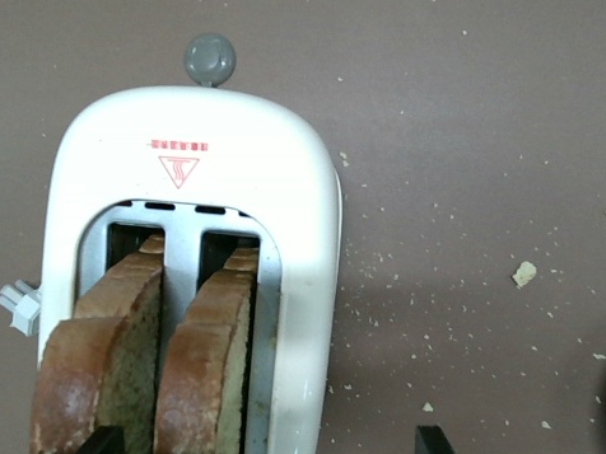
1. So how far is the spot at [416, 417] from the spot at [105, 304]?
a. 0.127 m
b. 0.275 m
b
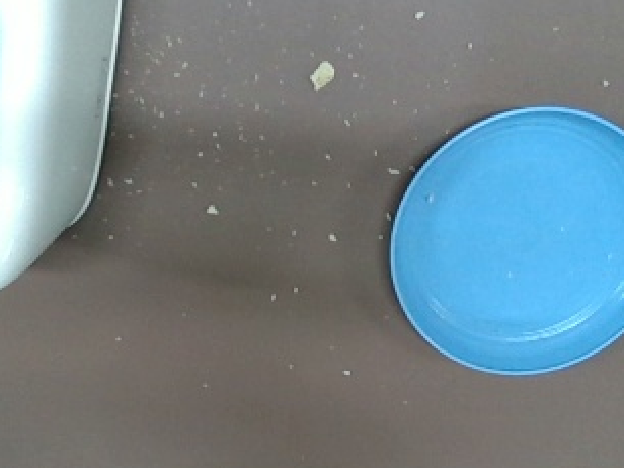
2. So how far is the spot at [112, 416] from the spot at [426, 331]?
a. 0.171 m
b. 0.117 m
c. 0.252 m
c
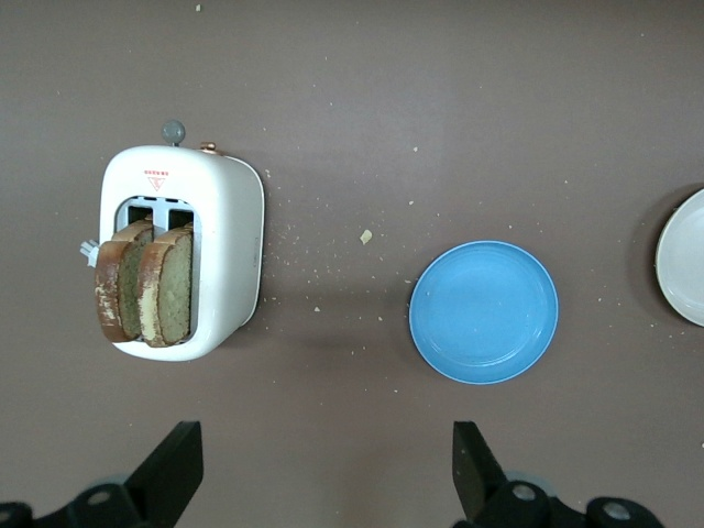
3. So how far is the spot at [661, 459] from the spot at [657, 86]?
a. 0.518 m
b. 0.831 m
a
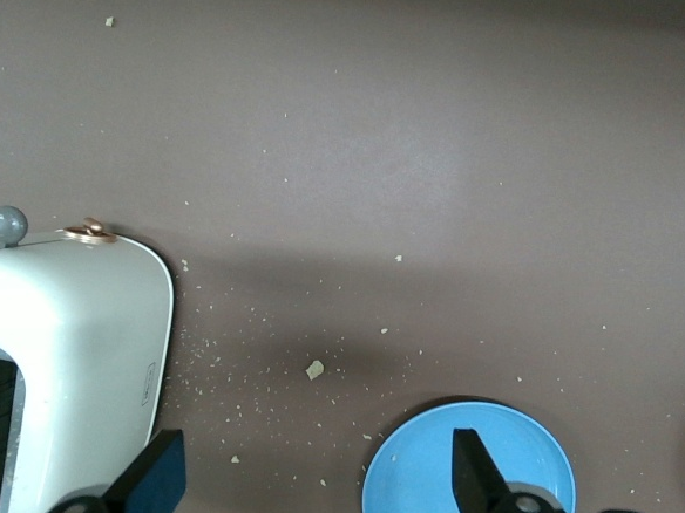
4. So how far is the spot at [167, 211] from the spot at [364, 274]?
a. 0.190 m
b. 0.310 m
a
